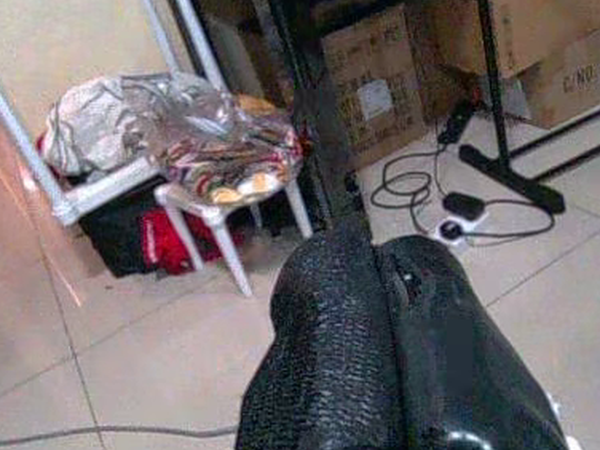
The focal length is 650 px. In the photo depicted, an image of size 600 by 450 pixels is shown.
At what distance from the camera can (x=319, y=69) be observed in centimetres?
129.3

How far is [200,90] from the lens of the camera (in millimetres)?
1535

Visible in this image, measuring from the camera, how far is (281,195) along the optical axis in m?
1.649

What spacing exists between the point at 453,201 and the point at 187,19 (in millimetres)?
725

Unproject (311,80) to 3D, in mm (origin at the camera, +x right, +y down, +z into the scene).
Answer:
(26, -287, 1295)

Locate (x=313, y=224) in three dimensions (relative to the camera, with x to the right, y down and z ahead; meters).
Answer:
(0.035, -0.003, 1.545)

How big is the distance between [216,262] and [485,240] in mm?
639

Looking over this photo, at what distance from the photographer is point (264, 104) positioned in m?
1.400

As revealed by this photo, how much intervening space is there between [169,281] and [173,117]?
1.558 ft

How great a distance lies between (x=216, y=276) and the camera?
1559 mm

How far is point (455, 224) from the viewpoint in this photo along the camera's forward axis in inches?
53.84

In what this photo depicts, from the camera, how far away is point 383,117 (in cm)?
171.6

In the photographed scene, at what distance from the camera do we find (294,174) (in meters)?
1.356

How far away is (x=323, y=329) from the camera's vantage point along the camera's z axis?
68mm

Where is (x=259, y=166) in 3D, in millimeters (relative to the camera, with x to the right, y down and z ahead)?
(-80, -119, 1331)
